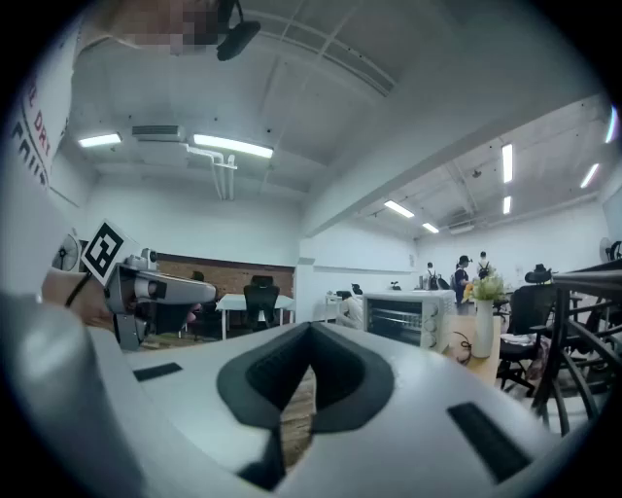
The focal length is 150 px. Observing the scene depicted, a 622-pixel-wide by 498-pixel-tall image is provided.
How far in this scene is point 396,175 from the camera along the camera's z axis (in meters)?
1.360

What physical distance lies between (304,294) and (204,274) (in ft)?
7.293

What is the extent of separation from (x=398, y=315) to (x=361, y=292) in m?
3.081

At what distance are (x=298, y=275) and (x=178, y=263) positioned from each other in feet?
8.654

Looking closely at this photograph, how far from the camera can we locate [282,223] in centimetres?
342.7

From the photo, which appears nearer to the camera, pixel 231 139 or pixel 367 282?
pixel 231 139

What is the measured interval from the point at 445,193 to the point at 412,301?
15.218 feet

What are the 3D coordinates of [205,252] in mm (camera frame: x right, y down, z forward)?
(-2209, 50, 2603)

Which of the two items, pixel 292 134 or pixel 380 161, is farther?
pixel 292 134

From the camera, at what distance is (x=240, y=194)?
3084 mm

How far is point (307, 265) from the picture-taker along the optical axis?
3.458 metres

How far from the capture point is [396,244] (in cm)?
509.4

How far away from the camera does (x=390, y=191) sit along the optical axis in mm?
1617

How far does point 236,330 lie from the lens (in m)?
2.514

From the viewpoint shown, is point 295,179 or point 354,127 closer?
point 354,127

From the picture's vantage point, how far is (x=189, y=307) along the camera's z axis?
0.565 feet

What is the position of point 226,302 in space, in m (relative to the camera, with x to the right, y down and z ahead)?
(-1.336, 0.806, 2.002)

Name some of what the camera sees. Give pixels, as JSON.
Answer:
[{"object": "white vase", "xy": [482, 326]}]
